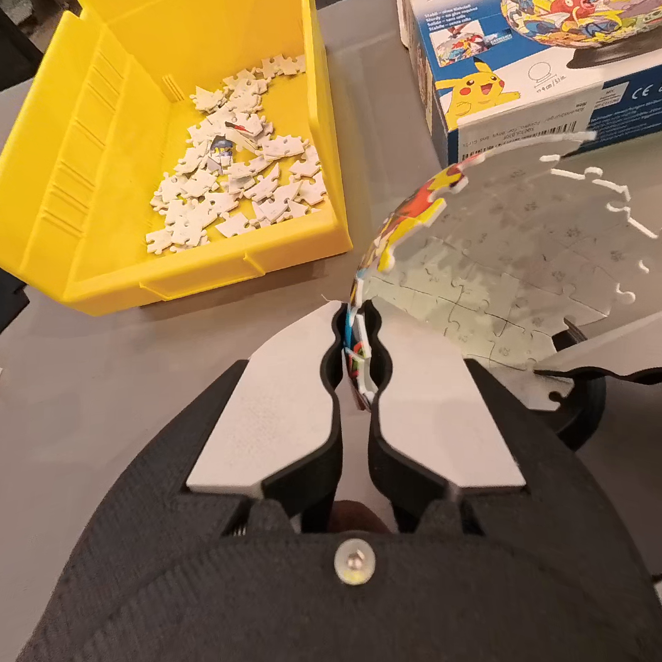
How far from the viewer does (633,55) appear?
16.6cm

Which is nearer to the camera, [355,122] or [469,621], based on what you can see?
[469,621]

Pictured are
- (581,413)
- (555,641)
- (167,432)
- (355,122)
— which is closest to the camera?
(555,641)

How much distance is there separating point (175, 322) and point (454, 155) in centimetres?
23.6

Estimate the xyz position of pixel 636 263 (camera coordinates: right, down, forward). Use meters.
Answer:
(0.128, -0.029, 0.129)

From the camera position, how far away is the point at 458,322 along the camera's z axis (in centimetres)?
17.3

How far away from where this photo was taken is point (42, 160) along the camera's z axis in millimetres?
251

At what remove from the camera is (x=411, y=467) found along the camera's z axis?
0.065 m

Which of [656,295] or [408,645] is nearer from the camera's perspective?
[408,645]

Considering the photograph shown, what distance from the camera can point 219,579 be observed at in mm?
49

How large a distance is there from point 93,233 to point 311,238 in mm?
185

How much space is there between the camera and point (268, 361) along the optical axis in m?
0.095

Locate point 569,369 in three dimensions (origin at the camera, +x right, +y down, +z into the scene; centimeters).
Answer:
(10.4, 1.6, 13.7)

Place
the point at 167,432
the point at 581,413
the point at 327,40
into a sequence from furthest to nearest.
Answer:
the point at 327,40 → the point at 581,413 → the point at 167,432

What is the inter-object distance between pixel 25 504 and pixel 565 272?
0.385 metres

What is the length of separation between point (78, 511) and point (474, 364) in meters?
0.285

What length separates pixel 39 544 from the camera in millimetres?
247

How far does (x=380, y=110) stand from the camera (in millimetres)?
284

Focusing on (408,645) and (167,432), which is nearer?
(408,645)

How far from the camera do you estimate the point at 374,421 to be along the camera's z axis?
0.075 meters

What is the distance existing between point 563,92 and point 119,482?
0.838 feet

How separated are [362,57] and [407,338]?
341 mm

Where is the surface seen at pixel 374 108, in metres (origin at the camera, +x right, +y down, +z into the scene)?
(0.040, -0.194, 0.287)
